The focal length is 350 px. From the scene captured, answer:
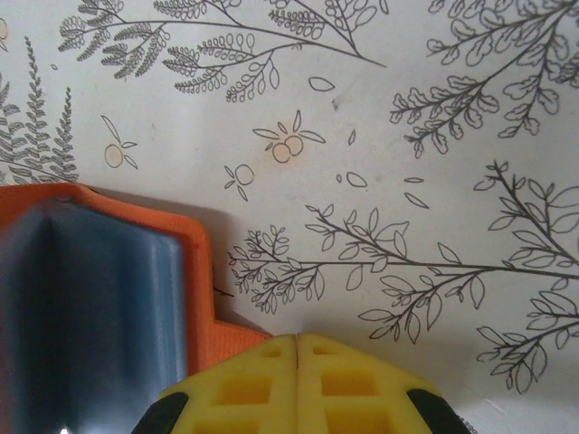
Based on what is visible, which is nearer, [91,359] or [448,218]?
[448,218]

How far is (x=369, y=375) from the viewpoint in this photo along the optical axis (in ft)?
0.230

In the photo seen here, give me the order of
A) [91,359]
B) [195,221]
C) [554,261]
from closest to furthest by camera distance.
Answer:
[554,261], [195,221], [91,359]

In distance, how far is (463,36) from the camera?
68 millimetres

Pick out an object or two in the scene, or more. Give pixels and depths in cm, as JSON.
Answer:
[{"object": "small orange-red folding card holder", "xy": [99, 290], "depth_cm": 11.3}]

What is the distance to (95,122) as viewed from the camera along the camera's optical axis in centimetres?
11.8

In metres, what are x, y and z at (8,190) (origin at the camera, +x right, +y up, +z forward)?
(-0.092, 0.009, 0.113)

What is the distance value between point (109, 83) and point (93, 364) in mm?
95

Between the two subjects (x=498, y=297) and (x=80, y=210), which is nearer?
(x=498, y=297)

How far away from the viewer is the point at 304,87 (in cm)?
8.4

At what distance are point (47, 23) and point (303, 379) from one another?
14.1 centimetres

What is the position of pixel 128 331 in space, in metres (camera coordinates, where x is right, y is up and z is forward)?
(-0.051, -0.036, 0.110)

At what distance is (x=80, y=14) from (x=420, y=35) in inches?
4.21

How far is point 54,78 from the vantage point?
124 mm

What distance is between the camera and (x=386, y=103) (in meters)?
0.076

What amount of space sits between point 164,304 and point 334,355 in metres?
0.053

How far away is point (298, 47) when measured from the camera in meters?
0.083

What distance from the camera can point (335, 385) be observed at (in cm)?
7.3
